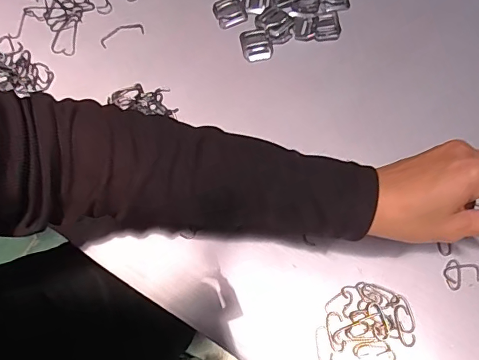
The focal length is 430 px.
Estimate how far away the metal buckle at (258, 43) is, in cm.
44.6
